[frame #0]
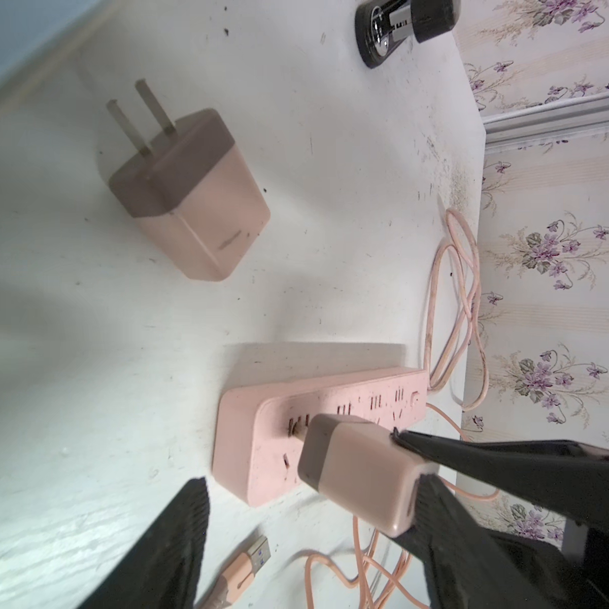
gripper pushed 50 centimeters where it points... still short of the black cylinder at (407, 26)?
No
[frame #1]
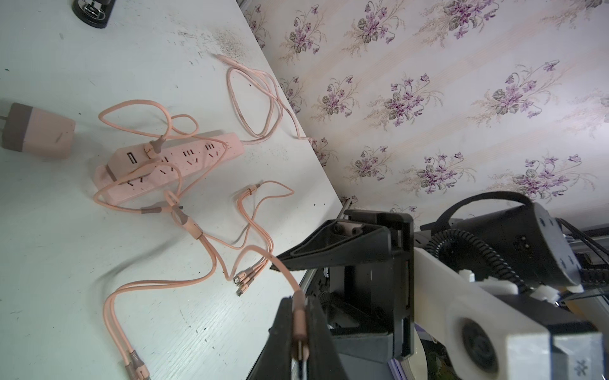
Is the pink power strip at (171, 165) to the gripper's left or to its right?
left
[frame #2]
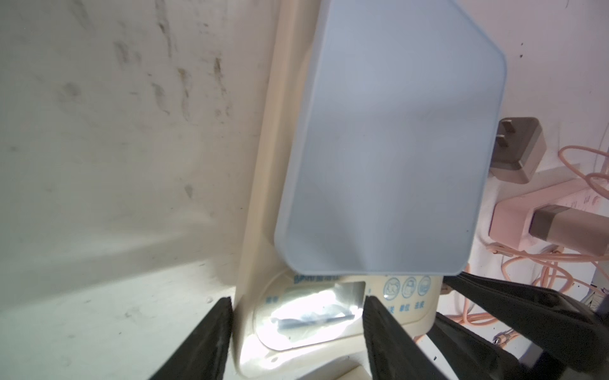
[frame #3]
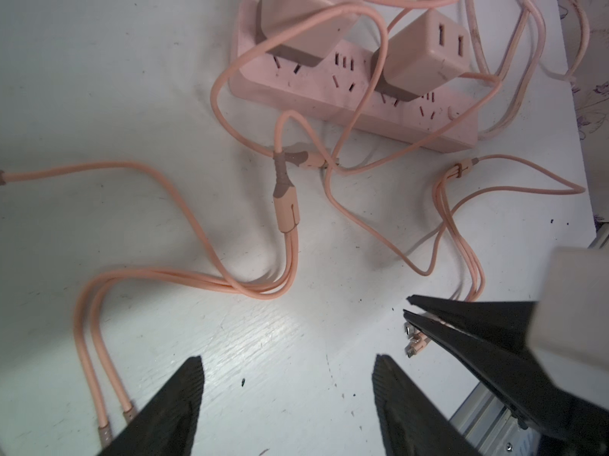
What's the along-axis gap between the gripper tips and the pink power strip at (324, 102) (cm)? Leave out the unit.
12.0
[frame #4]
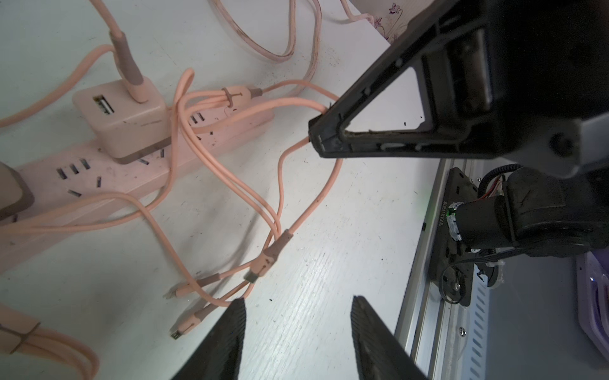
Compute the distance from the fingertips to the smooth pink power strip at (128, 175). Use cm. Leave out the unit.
14.9
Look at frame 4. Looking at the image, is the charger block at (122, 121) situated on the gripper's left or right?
left
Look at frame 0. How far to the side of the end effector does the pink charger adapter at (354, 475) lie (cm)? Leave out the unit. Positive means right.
1.5
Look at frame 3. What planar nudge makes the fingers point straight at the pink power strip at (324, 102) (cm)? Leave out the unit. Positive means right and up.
(2.2, 7.9)
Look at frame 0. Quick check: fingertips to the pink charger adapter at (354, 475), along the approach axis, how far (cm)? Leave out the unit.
2.3
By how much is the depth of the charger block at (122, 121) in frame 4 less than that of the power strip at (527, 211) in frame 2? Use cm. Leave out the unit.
8.5
